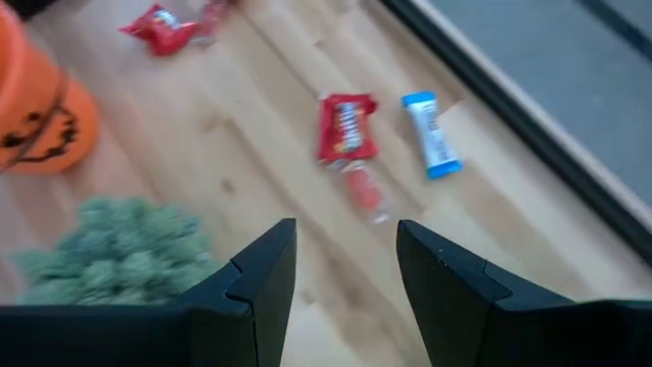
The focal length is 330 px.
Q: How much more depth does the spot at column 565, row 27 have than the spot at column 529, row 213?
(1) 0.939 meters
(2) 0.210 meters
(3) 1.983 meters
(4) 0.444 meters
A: 1
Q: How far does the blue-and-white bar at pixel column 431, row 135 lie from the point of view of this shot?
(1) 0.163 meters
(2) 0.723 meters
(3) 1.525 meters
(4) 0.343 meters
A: 4
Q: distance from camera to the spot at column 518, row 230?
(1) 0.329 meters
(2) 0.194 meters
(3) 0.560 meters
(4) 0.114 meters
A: 1
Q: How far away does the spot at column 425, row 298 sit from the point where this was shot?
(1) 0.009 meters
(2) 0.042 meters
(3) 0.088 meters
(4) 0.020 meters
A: 3
